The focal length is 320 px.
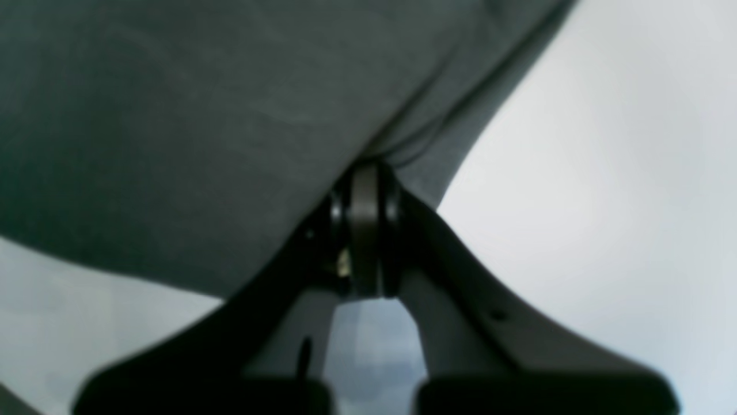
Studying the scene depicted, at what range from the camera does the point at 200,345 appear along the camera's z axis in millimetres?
51

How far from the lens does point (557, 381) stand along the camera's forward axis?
0.125ft

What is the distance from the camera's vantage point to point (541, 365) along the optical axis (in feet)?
0.155

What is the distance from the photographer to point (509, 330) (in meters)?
0.054

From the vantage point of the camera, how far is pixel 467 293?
0.062m

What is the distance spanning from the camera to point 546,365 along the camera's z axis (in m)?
0.047

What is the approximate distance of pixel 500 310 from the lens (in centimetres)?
5.8
